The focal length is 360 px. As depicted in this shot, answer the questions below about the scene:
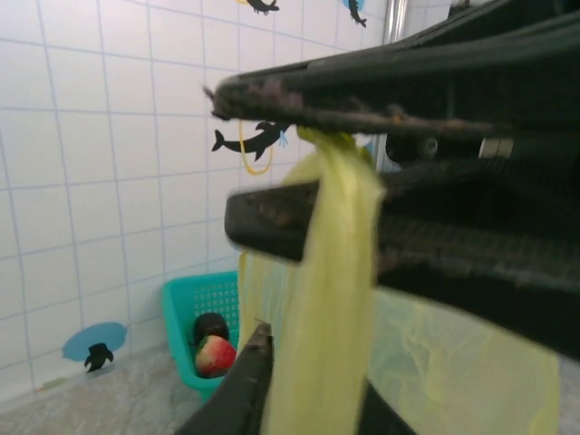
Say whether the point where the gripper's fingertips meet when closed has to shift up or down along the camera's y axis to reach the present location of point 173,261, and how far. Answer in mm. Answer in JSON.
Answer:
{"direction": "down", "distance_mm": 38}

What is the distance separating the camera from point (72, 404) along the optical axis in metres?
0.462

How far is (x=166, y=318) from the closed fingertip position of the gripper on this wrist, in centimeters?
43.1

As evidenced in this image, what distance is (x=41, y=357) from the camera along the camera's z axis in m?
0.498

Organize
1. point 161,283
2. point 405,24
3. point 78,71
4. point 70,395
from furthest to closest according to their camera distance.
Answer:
point 405,24, point 161,283, point 70,395, point 78,71

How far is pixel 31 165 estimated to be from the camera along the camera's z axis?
436 mm

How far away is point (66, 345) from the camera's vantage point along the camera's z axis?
0.517m

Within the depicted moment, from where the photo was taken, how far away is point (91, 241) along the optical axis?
1.655 feet

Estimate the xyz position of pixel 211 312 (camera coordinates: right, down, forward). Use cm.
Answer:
(-12.9, 15.5, 59.1)

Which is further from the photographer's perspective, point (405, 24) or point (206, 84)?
point (405, 24)

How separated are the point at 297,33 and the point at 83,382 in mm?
662

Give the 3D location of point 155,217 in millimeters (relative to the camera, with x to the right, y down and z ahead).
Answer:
(-209, -3, 556)

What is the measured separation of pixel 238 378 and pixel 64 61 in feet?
1.660

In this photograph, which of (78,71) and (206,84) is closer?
(78,71)

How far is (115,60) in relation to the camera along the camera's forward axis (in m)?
0.467

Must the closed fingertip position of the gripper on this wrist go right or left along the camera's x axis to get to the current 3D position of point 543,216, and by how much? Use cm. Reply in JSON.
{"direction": "right", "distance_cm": 5.0}

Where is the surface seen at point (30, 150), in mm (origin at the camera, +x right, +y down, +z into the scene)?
(-318, -84, 432)

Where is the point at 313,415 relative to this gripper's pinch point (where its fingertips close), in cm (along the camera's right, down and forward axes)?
(0.3, 0.0, -3.6)

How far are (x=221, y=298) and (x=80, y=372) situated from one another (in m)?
0.238

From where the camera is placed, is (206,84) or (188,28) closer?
(188,28)

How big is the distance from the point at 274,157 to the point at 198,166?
0.515 ft

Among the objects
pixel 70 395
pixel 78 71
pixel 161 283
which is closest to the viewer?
pixel 78 71

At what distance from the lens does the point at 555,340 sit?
0.043 metres

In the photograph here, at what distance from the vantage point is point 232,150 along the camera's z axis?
2.024ft

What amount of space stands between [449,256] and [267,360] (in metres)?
0.045

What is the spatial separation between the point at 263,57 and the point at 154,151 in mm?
249

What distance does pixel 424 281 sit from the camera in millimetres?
48
